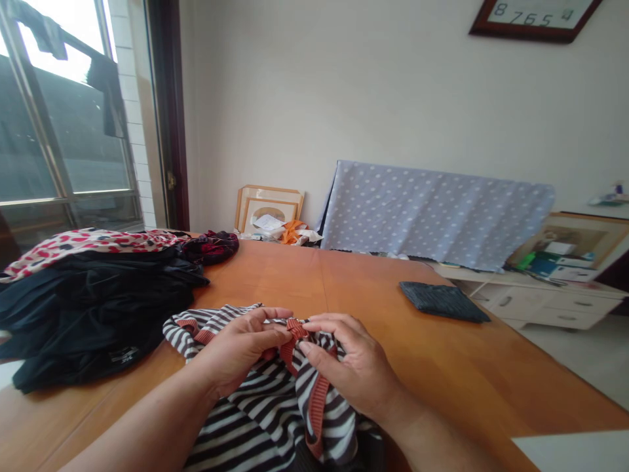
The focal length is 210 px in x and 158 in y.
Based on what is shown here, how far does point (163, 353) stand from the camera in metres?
0.293

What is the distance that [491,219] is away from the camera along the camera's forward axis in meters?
1.514

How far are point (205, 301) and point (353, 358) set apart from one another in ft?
1.115

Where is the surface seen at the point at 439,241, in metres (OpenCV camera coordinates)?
(0.838, 0.057, 1.552)

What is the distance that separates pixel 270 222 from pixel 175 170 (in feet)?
2.361

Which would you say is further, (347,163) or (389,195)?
(389,195)

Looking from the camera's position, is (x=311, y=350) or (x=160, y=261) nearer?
(x=311, y=350)

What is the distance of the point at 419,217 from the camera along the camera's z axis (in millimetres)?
1458

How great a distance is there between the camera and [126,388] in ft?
0.779

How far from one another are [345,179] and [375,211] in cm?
34.1

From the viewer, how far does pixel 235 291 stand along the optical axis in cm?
48.6

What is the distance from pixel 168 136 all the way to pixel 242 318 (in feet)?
4.577

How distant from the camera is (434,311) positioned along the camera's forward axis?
546 millimetres

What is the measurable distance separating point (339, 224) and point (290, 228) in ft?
1.082

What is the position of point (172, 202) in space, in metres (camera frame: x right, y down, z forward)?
(-0.926, -0.288, 1.263)

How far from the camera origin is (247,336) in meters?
0.233

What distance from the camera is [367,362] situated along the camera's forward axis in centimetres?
23.1

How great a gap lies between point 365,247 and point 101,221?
195.0 centimetres

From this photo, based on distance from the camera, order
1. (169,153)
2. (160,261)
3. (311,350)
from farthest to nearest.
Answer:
(169,153)
(160,261)
(311,350)

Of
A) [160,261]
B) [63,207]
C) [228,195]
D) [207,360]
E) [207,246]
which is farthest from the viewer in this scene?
[63,207]

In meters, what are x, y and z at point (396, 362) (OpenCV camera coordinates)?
(0.139, 0.293, 0.375)

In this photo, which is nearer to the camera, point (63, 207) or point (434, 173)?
point (434, 173)

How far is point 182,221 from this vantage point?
4.583 feet
